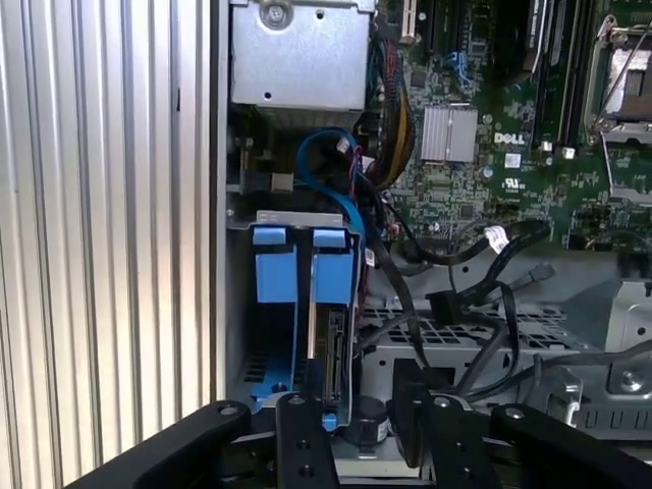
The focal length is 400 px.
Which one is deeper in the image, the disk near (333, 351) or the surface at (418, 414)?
disk near (333, 351)

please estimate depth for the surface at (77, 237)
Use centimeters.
35.7

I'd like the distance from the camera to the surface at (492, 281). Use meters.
0.326

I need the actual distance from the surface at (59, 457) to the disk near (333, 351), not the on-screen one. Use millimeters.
346

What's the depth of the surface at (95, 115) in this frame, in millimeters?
341

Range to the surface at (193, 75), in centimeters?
34.0

